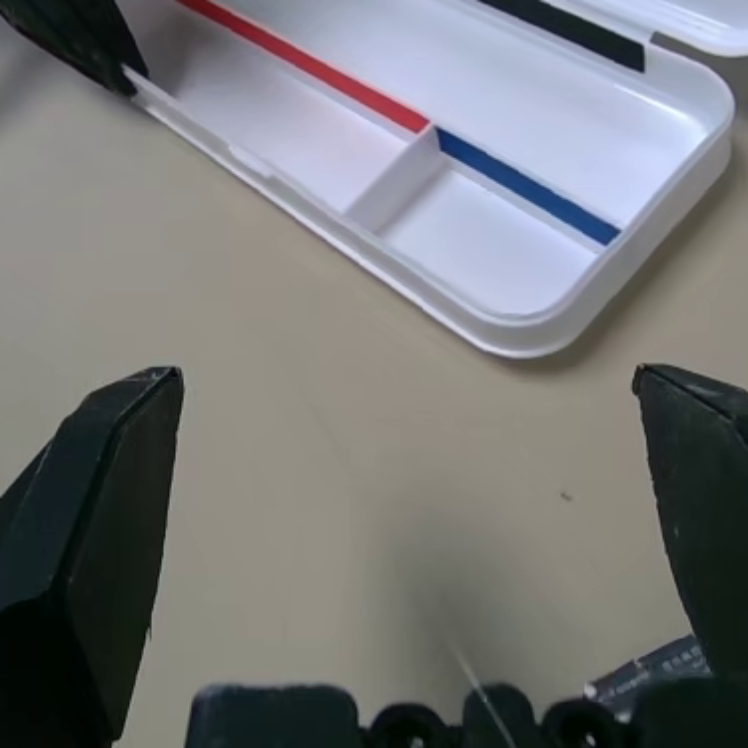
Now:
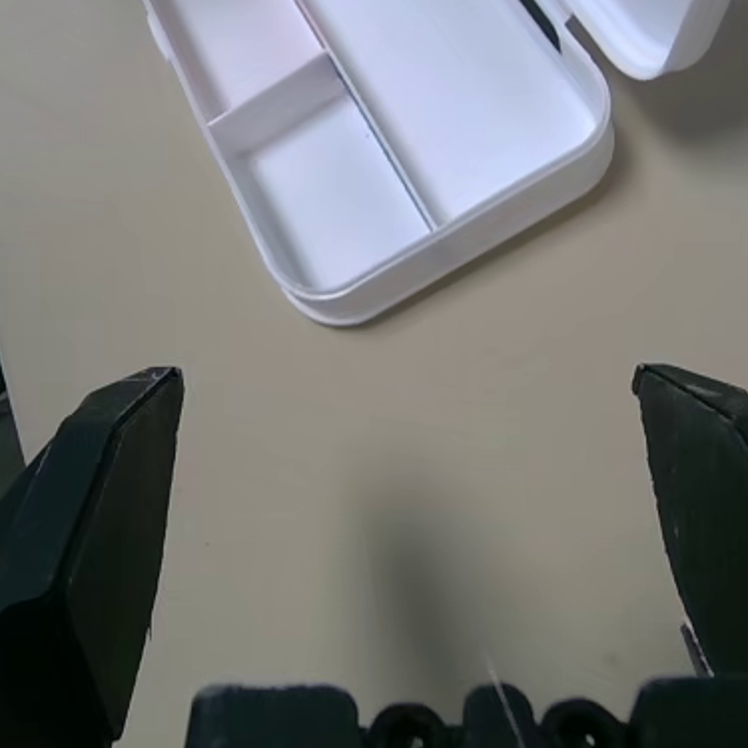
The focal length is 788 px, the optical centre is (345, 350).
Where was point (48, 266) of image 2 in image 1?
out of view
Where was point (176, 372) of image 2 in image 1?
on the gripper
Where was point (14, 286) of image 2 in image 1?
out of view
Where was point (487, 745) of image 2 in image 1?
on the gripper
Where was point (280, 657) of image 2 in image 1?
out of view
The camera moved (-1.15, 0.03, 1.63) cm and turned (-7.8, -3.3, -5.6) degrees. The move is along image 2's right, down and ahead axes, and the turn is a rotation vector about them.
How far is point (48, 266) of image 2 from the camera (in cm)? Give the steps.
Match in image 1: out of view, so can't triangulate
Depth by eye ≈ 21.6 cm
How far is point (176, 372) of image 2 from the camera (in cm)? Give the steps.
Match in image 1: it moves with the camera, so can't triangulate
Depth by eye ≈ 11.6 cm
